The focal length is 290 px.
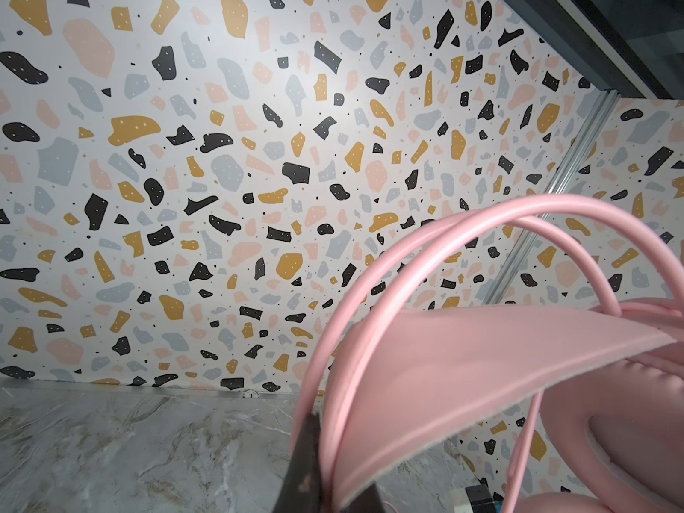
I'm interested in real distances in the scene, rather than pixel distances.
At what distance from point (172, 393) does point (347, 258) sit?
0.485 metres

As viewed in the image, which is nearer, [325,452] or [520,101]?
[325,452]

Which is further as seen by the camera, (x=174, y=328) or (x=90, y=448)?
(x=174, y=328)

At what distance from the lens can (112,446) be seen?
477 mm

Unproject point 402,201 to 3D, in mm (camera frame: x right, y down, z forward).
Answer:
(140, -116, 683)

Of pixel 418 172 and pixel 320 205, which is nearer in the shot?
pixel 320 205

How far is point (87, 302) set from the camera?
1.716 ft

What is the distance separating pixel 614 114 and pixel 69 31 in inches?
43.13

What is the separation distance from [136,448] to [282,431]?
0.282 metres

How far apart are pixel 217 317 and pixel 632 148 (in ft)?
3.346

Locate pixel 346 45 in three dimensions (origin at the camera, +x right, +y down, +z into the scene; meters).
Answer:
(0.007, -0.349, 0.529)

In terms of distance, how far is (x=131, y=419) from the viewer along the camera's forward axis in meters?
0.530

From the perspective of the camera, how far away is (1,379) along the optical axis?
1.671ft

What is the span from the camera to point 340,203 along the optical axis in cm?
63.1

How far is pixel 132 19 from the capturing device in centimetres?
41.7

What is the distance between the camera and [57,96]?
0.415 m

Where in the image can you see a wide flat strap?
(483, 355)

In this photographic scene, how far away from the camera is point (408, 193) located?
68.0 centimetres
